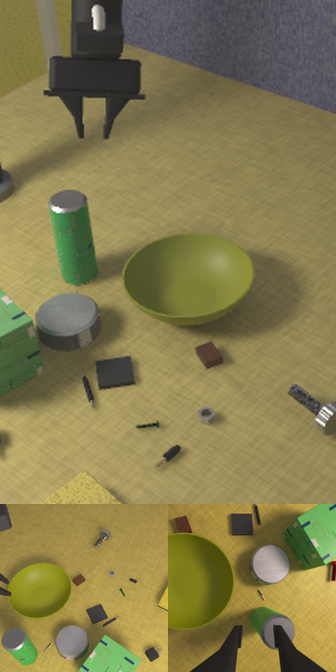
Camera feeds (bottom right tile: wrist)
From the jaws, how far left or right is the tile at pixel (242,524)? Report lengths in cm. 3.4 cm left
From the jaws, how far left or right is the bolt at pixel (261,595)? Report lengths in cm. 0.9 cm right
From the jaws, how far left or right is the box at pixel (321,535)? Report lengths in cm. 11.7 cm right
